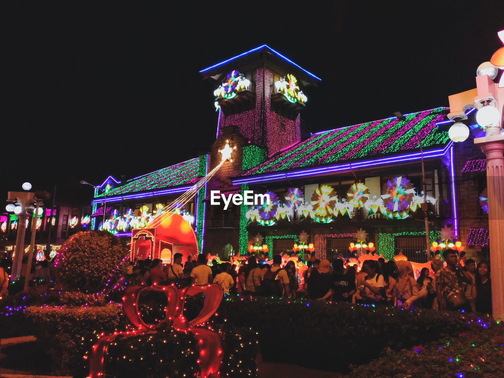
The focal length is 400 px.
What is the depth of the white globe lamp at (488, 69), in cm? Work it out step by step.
Edge pixels: (477, 67), (497, 72)
True size ≈ 28.8 cm
Apparent size = √((497 - 477)² + (72 - 67)²) = 21 px
Distance from the camera = focal length × true size / apparent size = 400 × 28.8 / 21 = 548.6 cm
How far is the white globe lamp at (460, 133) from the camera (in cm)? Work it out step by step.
Edge pixels: (448, 132), (469, 132)
True size ≈ 30.2 cm
Apparent size = 469 - 448 = 21 px
Distance from the camera = focal length × true size / apparent size = 400 × 30.2 / 21 = 575.2 cm
